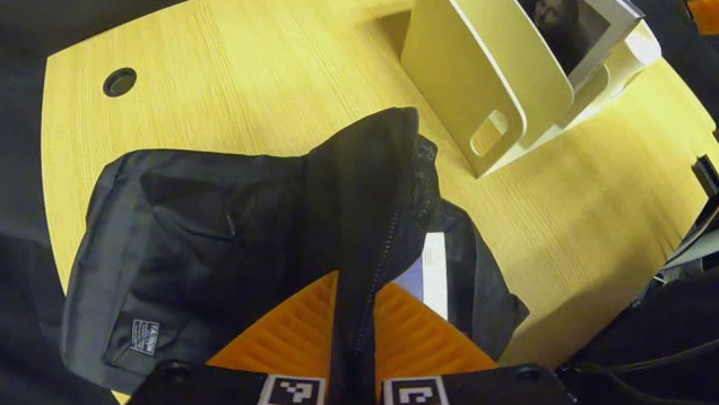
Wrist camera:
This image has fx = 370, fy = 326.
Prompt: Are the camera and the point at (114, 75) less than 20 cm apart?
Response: No

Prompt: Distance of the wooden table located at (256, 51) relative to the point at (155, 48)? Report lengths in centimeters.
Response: 15.3 cm

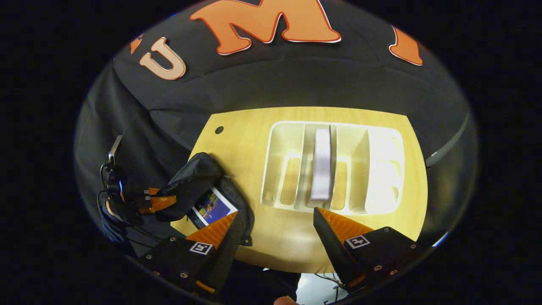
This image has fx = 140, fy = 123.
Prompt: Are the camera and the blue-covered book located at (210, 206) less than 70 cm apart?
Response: Yes

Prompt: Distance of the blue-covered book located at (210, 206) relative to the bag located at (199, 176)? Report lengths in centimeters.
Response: 17.4 cm

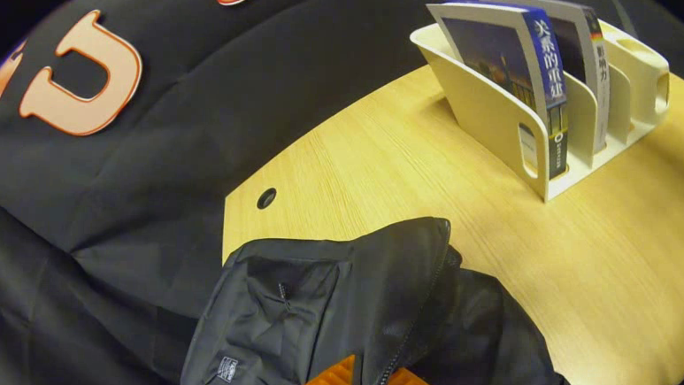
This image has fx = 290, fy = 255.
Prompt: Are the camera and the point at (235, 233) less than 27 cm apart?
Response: No

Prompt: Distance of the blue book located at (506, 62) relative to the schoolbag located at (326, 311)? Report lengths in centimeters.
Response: 36.1 cm

